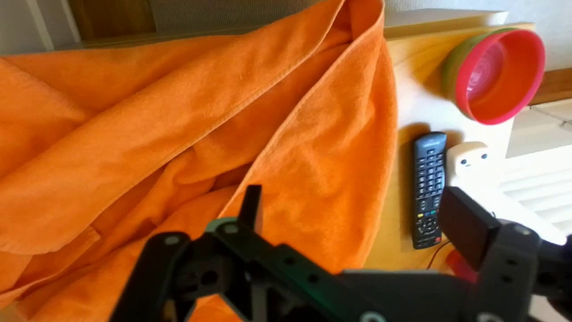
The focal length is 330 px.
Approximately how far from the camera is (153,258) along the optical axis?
9.8cm

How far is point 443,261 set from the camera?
60.6 cm

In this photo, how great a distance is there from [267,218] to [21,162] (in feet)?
0.971

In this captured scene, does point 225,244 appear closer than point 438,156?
Yes

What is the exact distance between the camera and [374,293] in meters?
0.087

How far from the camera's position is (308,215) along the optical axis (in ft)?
1.455

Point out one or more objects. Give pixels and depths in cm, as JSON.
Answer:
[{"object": "white block", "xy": [469, 171], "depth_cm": 47.9}, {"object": "remote", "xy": [429, 189], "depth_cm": 49.5}, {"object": "bowl", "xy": [496, 76], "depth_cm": 44.2}]

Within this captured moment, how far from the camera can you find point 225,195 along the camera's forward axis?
39.6 centimetres

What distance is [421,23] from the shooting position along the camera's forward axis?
0.441 meters

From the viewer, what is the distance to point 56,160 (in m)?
0.368

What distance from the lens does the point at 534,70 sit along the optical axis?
1.362 ft

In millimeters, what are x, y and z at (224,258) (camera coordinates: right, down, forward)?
(-21, 32, 110)

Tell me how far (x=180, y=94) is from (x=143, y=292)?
12.41 inches

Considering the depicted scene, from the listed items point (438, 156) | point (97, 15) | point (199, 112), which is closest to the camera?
point (199, 112)

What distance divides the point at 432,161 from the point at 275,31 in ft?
0.944

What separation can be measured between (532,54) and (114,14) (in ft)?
3.451

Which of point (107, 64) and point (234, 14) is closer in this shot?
point (107, 64)

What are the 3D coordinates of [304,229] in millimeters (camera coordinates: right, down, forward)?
(22, 91, 445)
